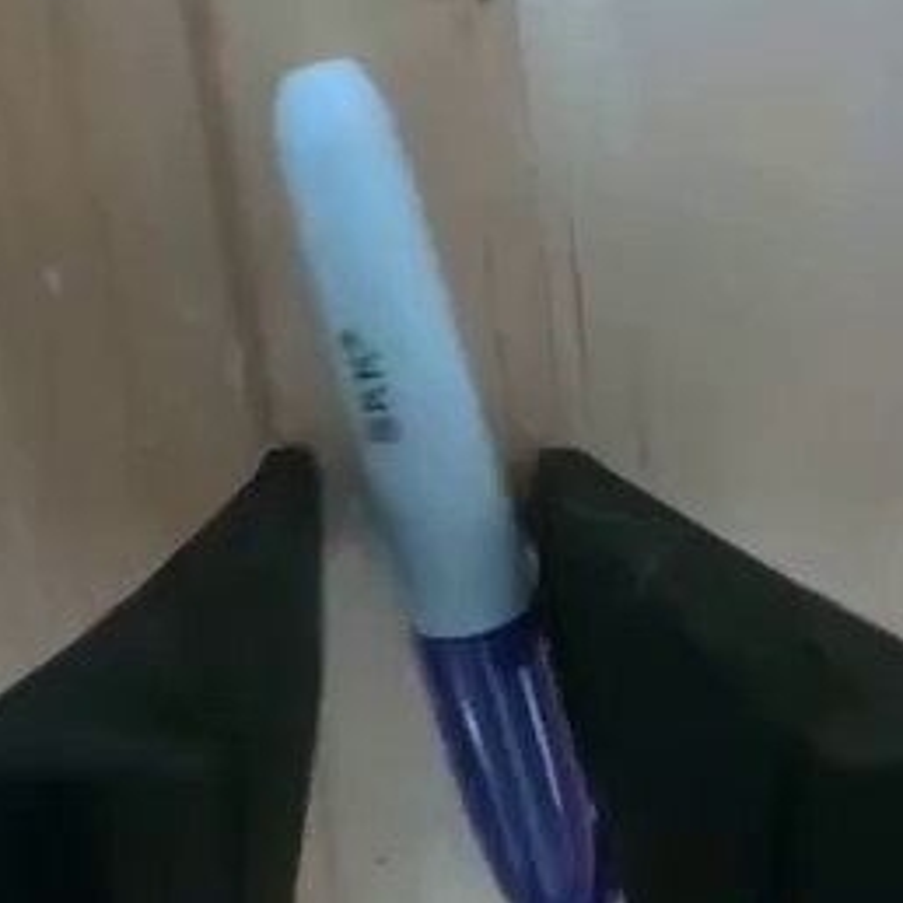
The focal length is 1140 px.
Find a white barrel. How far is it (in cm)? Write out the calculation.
Pixel: (365, 239)
Opposite edges: (313, 69), (479, 633)
Apparent size = √((479 - 313)² + (633 - 69)²) = 588 px
True size ≈ 4.9 cm
Depth = focal length · true size / apparent size = 1140 · 4.9 / 588 = 9.5 cm
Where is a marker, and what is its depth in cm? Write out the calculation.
Pixel: (442, 509)
Opposite edges: (376, 513), (500, 476)
Apparent size = √((500 - 376)² + (513 - 476)²) = 129 px
True size ≈ 1.1 cm
Depth = focal length · true size / apparent size = 1140 · 1.1 / 129 = 9.7 cm
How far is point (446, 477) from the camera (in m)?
0.095
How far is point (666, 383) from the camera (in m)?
0.101
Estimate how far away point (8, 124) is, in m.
0.094
